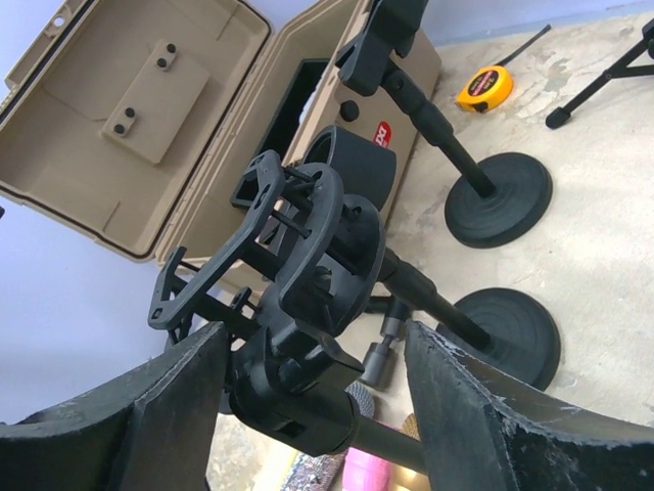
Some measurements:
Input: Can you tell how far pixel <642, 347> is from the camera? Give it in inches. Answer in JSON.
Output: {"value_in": 12.2}
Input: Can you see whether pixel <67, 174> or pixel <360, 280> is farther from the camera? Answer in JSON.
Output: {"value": "pixel <67, 174>"}
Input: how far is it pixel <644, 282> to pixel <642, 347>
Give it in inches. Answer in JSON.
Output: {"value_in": 2.0}
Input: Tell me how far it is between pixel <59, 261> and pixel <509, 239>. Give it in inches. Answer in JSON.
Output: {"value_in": 26.4}
